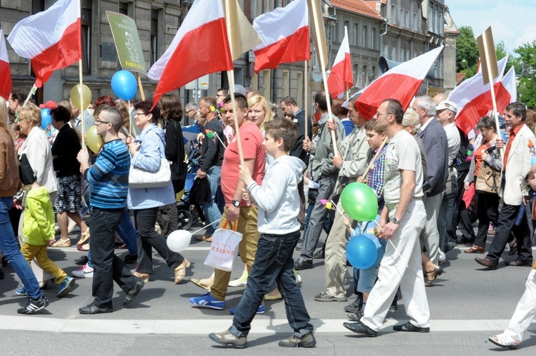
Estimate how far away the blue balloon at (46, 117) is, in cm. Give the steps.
Endpoints: (44, 108), (45, 129)
Real size ~ 32.5 cm
Apparent size = sqrt((45 - 44)**2 + (129 - 108)**2) = 21 px
Focal length ~ 820 px
Distance = focal length * real size / apparent size = 820 * 32.5 / 21 = 1269.0 cm
